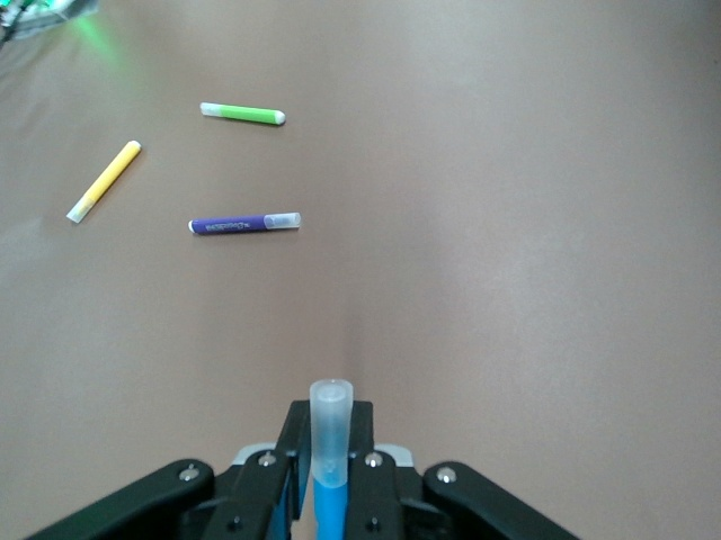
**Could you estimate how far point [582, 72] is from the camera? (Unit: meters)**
~0.433 m

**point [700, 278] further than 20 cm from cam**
yes

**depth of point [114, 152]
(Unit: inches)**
~23.8 in

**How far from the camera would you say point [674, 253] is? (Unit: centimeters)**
~33.2 cm

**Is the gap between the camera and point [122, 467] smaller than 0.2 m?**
no

